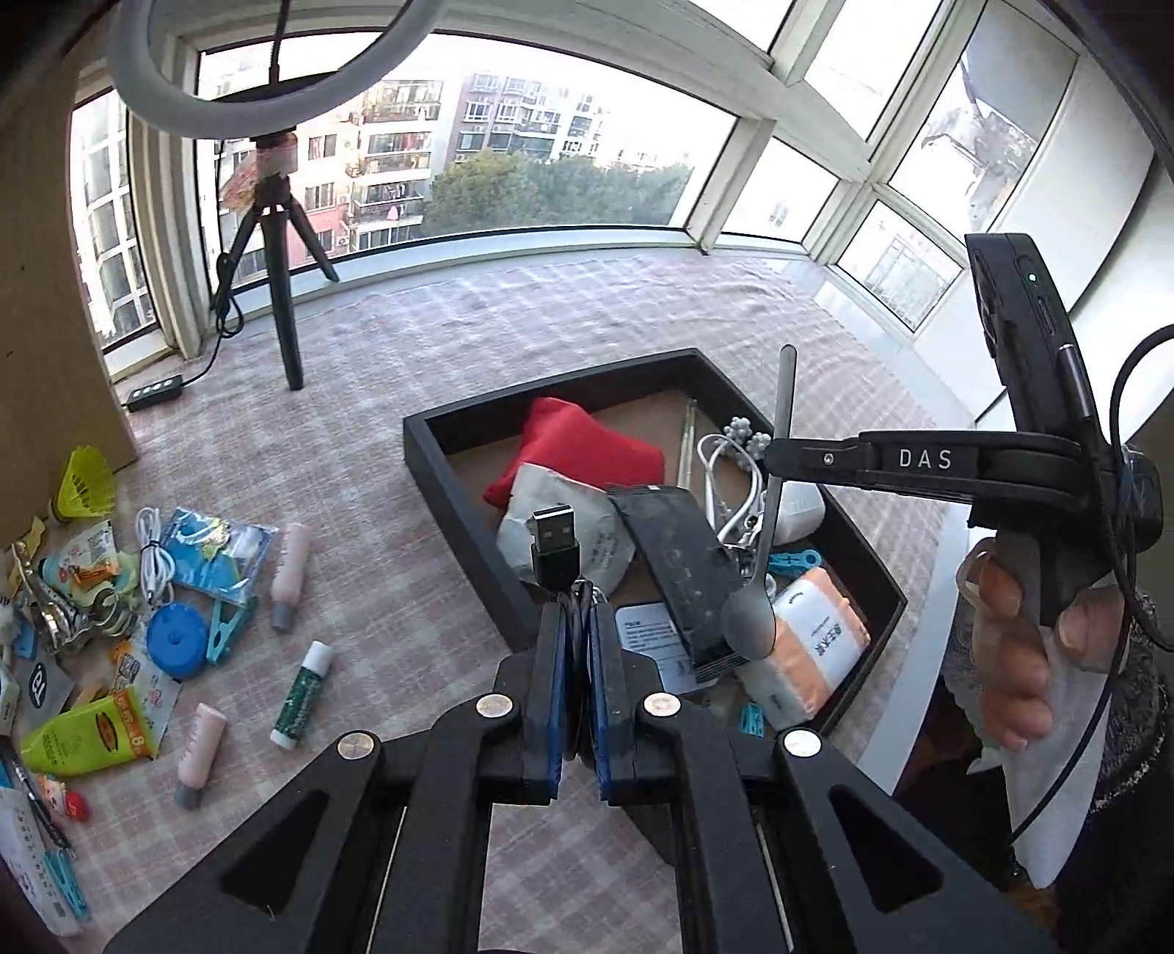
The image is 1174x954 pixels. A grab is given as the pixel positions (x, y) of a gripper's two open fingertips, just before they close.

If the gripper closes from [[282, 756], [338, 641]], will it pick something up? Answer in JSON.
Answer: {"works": true}

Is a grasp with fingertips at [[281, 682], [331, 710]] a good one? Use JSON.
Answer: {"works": true}

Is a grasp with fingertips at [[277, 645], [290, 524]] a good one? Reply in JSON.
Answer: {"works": true}

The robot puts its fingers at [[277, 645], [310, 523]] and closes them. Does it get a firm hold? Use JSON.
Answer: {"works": true}

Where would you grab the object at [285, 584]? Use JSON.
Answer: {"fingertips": [[274, 646], [310, 522]]}

